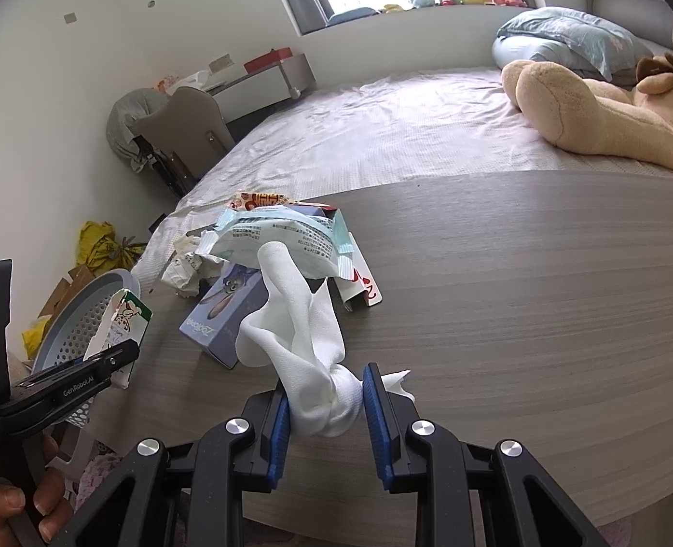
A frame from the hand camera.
In this picture, how far from the camera is the white tissue at column 302, row 341, in millimetres? Roughly is fine. Just the number. It may not be in the frame, in which case answer "can't see it". Answer: 108
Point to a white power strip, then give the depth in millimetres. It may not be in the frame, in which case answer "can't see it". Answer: can't see it
